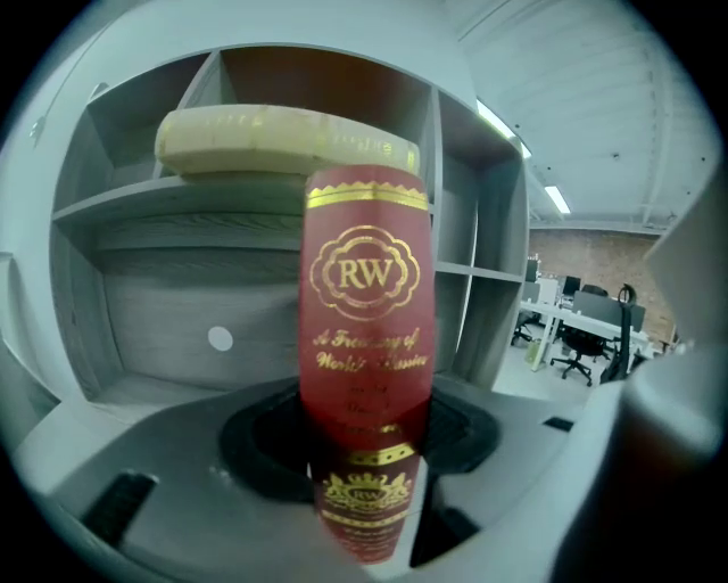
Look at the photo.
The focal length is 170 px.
(1) Which lies at the greater depth: pixel (223,232) or the red book at (364,330)?
Solution: pixel (223,232)
(2) Which lies at the greater depth: pixel (386,191) or pixel (510,211)?
Solution: pixel (510,211)
(3) pixel (446,385) further than 5 centimeters from cam
Reply YES or NO.
Solution: YES
(4) From this vantage point, how far off is pixel (332,235), in centimetres?
Solution: 6.2
(5) how far away is pixel (383,254) from the camera in this shot
Use centimetres.
Solution: 6.0
(6) Find the distance between pixel (425,255) and the camera. Use centimetres.
Solution: 6.6
